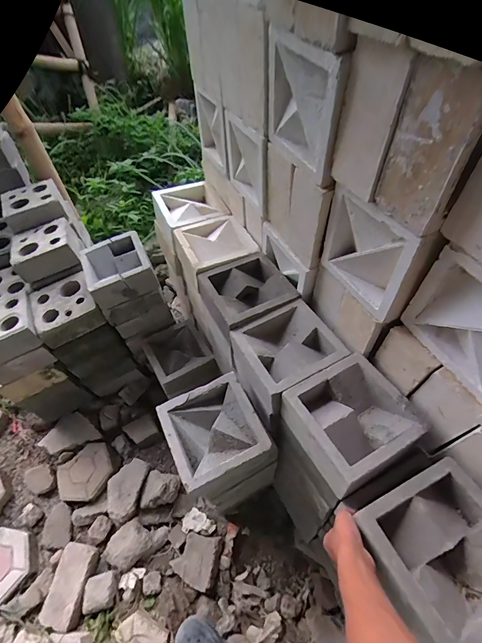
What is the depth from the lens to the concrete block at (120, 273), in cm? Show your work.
Opposite edges: (102, 241), (131, 300)
Actual size across the line of sight ≈ 22.1 cm
Size in pixels = sqrt((131 - 102)^2 + (300 - 241)^2) = 66 px
Focal length ≈ 340 px
Distance = focal length * actual size / size in pixels = 340 * 22.1 / 66 = 113.8 cm
